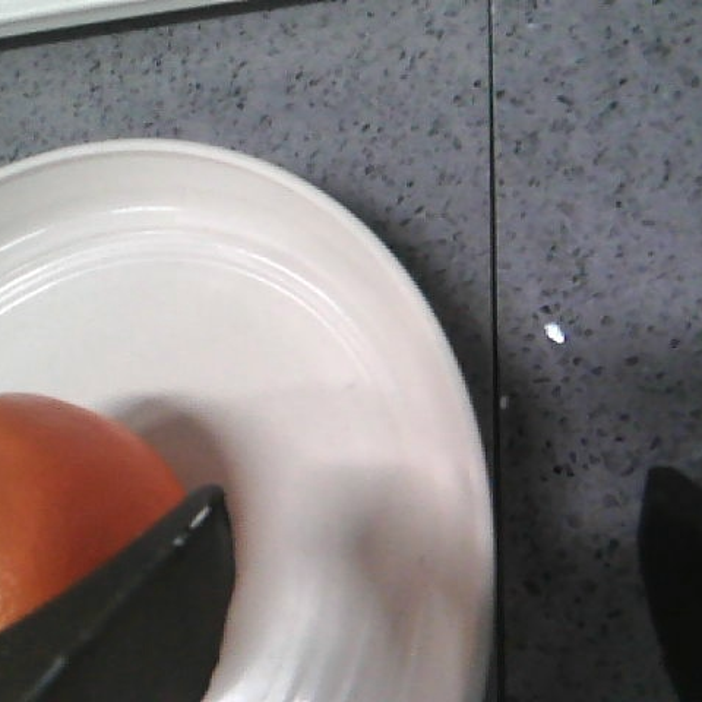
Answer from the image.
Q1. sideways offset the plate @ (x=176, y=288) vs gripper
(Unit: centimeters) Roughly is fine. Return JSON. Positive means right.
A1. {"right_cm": -7}

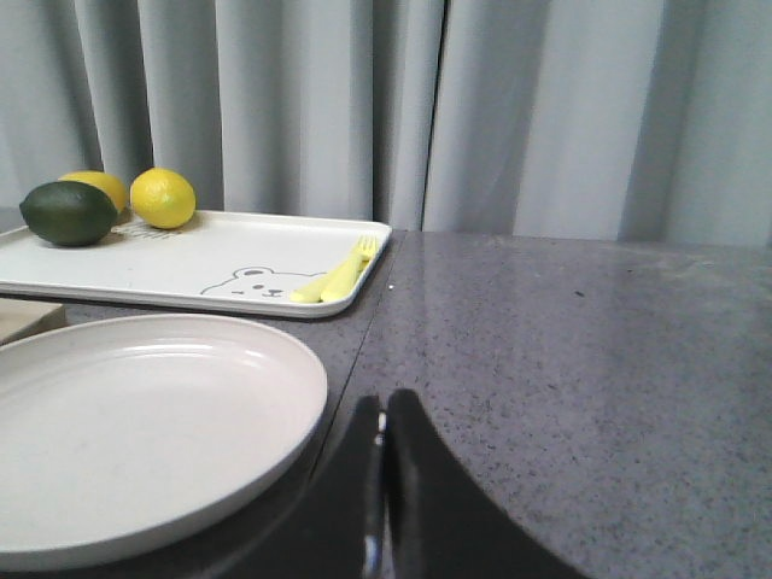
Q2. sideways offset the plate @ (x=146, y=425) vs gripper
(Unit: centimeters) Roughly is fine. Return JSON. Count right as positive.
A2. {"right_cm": -13}

